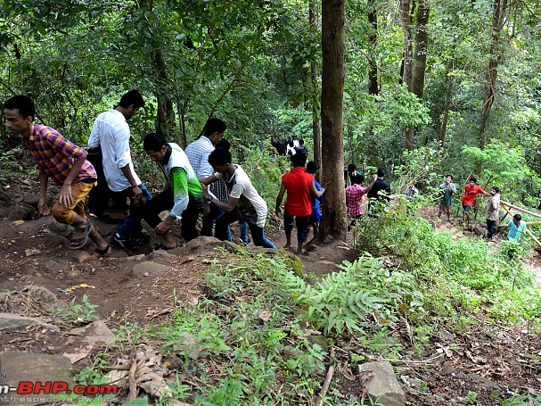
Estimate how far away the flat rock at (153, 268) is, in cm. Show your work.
Opposite edges: (131, 268), (169, 270)
Physical size ~ 35.9 cm
Apparent size = sqrt((169 - 131)**2 + (270 - 268)**2) = 38 px
Focal length ~ 420 px
Depth = focal length * physical size / apparent size = 420 * 35.9 / 38 = 396.8 cm
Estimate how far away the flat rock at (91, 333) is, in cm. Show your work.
Opposite edges: (68, 332), (114, 337)
Physical size ~ 31.7 cm
Apparent size = sqrt((114 - 68)**2 + (337 - 332)**2) = 46 px
Depth = focal length * physical size / apparent size = 420 * 31.7 / 46 = 289.4 cm
